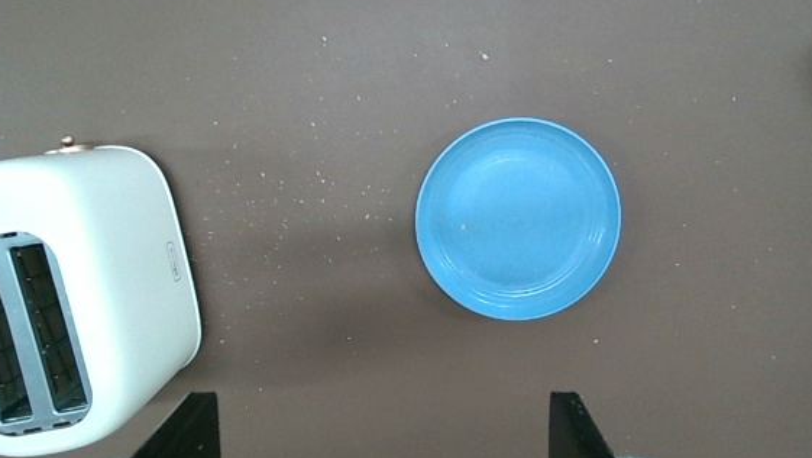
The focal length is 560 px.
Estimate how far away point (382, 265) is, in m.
0.566
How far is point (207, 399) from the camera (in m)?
0.144
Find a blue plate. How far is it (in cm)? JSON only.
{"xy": [517, 218], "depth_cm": 55.4}
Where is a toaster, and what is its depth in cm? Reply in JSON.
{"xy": [62, 294], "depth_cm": 39.7}
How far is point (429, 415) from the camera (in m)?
0.587
